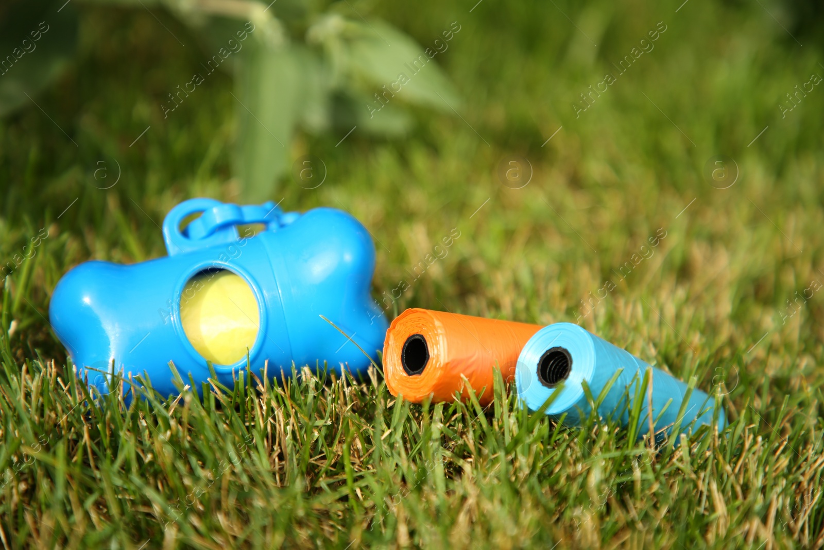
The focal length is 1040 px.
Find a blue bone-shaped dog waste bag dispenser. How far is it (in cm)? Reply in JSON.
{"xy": [271, 276], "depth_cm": 25.9}
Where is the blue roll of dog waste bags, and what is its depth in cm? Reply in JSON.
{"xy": [597, 370], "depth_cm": 24.3}
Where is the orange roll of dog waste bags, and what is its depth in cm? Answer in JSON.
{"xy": [449, 353], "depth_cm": 24.6}
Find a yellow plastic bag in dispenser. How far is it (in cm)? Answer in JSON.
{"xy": [220, 316], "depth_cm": 26.3}
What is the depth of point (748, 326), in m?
0.328
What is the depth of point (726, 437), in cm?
26.3
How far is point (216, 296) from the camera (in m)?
0.264
